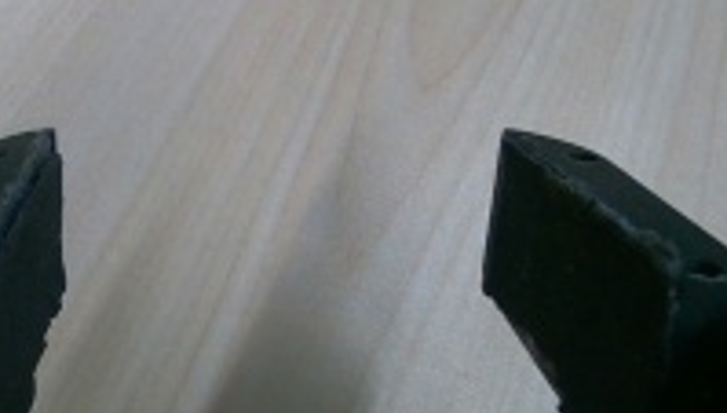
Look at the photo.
Estimate depth: the point at (x=440, y=232).
A) 320 millimeters
B) 147 millimeters
=> B
At what distance from the camera does the point at (x=228, y=232) appear?
A) 360 millimeters
B) 220 millimeters
C) 134 millimeters
D) 82 millimeters
=> C
What distance separates the point at (x=462, y=148) from the camera?
A) 90 millimeters
B) 155 millimeters
C) 52 millimeters
=> B
What's the range from the camera to the point at (x=67, y=400)?
A) 39 millimeters
B) 68 millimeters
C) 116 millimeters
D) 23 millimeters
=> C
How far off is the point at (x=228, y=232) from the point at (x=9, y=363)?
A) 62 millimeters
B) 34 millimeters
C) 204 millimeters
D) 112 millimeters
=> A
From where this photo was taken, how far away is the point at (x=9, y=363)?
A) 16 millimeters
B) 26 millimeters
C) 44 millimeters
D) 74 millimeters
=> D
Give me the depth of the point at (x=323, y=12).
A) 78 millimeters
B) 19 millimeters
C) 39 millimeters
D) 157 millimeters
=> D
